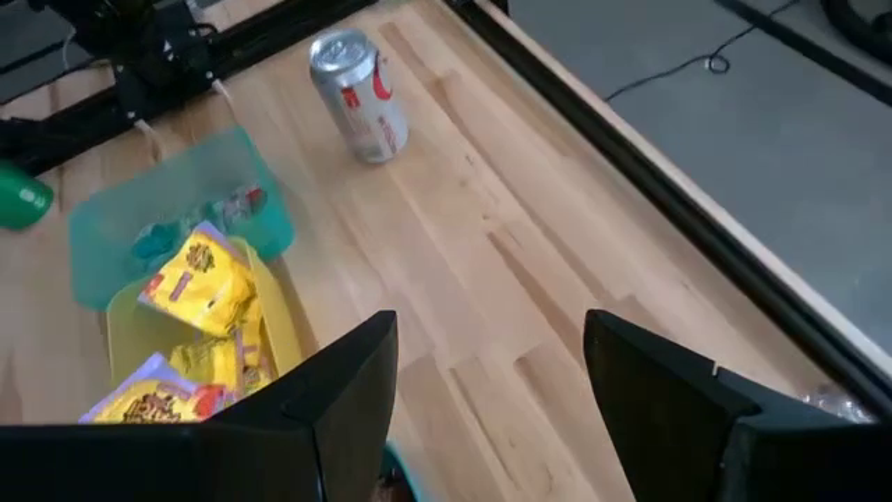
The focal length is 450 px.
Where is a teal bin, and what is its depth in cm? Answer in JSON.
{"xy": [131, 225], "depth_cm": 46.3}
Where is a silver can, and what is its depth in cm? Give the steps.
Pixel: (349, 74)
Edges: (328, 33), (394, 154)
Span in the image = sqrt((394 - 328)^2 + (154 - 33)^2) = 138 px
Physical span: about 12.6 cm
Distance from the camera = focal length * physical span / span in the image = 450 * 12.6 / 138 = 41.1 cm
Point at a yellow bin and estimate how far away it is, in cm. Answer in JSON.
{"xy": [147, 332], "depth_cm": 38.5}
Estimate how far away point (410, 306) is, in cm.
40.0
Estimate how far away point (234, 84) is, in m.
0.588
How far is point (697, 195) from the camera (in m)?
0.391
